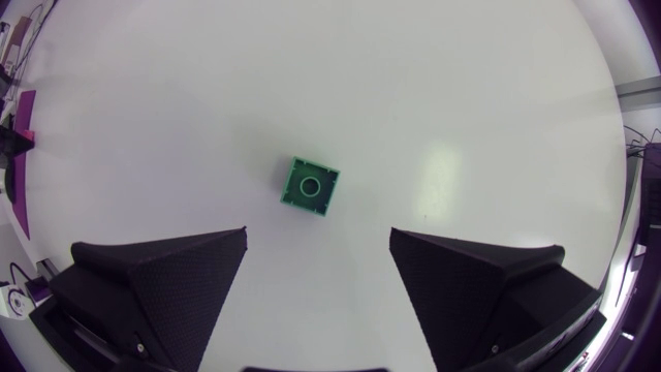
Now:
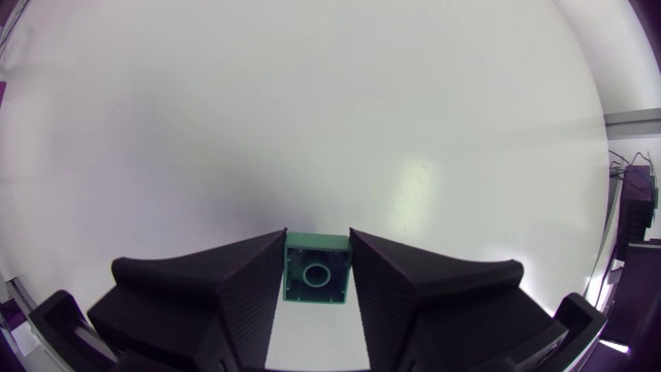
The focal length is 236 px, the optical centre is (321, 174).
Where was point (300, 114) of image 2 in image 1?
[289, 83]
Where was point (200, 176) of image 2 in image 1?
[214, 136]
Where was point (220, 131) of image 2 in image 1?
[229, 102]
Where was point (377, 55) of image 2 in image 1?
[352, 31]
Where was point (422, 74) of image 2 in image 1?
[395, 43]
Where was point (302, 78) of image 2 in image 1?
[290, 56]
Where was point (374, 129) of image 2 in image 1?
[351, 90]
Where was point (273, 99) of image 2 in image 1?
[268, 74]
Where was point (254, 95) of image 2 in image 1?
[254, 73]
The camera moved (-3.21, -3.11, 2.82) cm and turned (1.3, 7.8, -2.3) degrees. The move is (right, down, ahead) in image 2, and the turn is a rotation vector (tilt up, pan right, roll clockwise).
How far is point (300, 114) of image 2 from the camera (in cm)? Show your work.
Match in image 1: (289, 83)
Lens distortion: small
Corrected for the turn = (289, 83) rotated by (-1.3, -7.8, 2.3) degrees = (260, 85)
Disparity in x = 260 − 300 = -40 px
Pixels from centre = 260 − 321 = -61 px
Depth = (focal length × move right − pixels from centre × move ahead) ÷ disparity = (236 × (-3.21) − (-61) × 2.82) ÷ (-40) = (-757.56 − (-172.02)) ÷ (-40) = -585.54 ÷ (-40) = 14.6 cm
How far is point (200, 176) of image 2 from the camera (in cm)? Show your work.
Match in image 1: (214, 136)
Lens distortion: too large to triangulate
Estimated depth ≈ 13.1 cm
